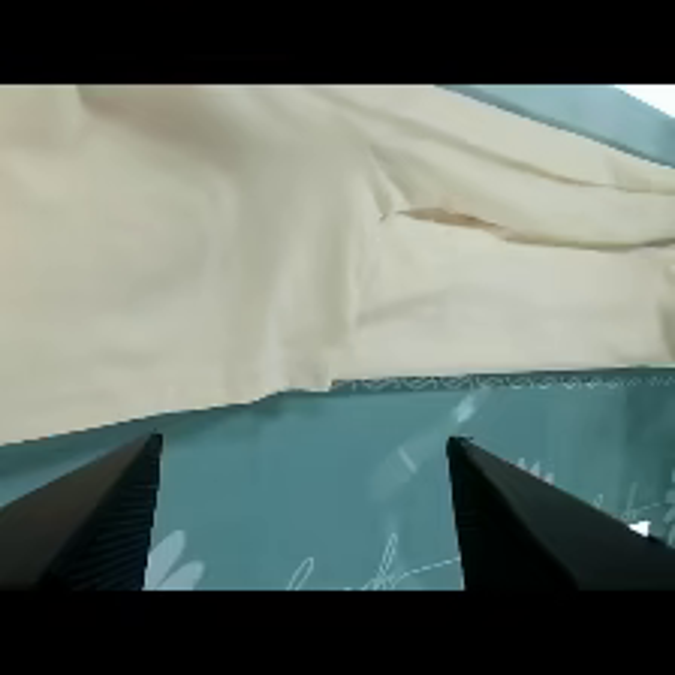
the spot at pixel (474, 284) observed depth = 45.1 cm.
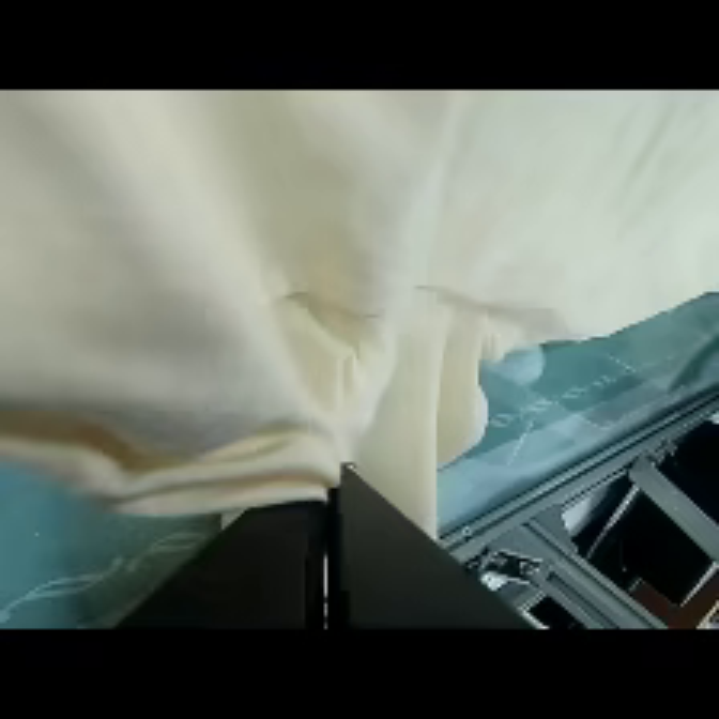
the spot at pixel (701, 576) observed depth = 55.2 cm.
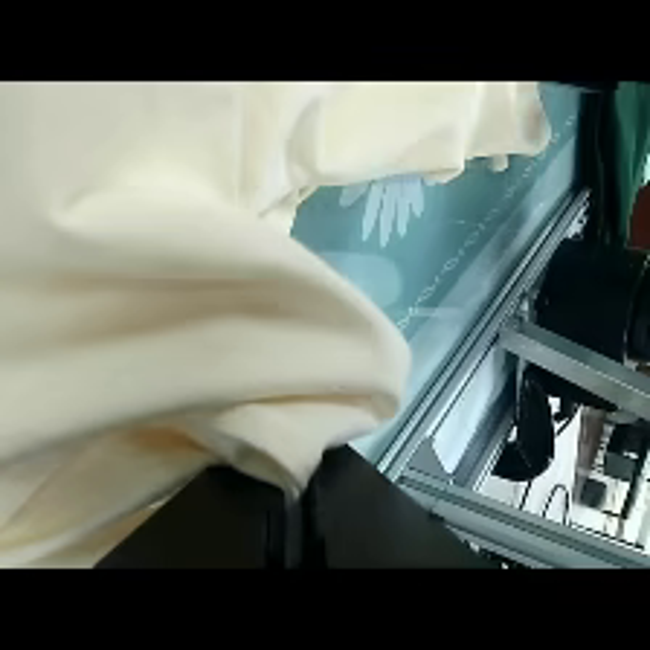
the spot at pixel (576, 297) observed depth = 52.9 cm.
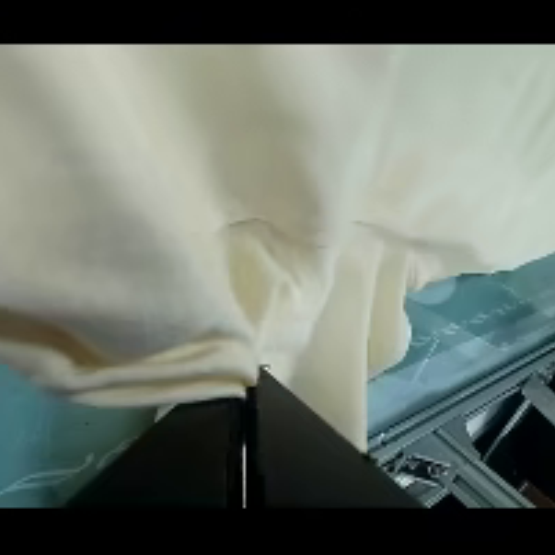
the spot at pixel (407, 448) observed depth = 37.9 cm.
